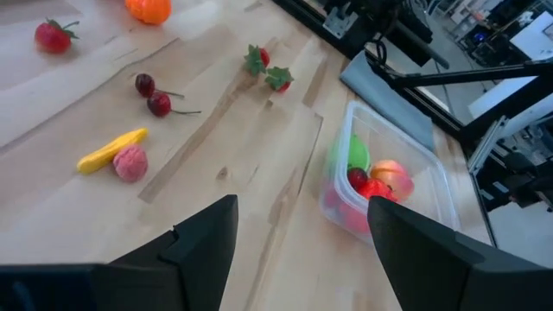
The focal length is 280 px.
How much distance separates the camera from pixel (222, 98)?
34.4cm or so.
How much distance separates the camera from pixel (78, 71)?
26.4cm or so.
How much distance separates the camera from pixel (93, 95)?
25.8cm or so.
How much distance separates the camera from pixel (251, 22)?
50.1cm or so.
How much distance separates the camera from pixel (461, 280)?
5.9cm or so.
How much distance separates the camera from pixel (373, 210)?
10.2cm or so.
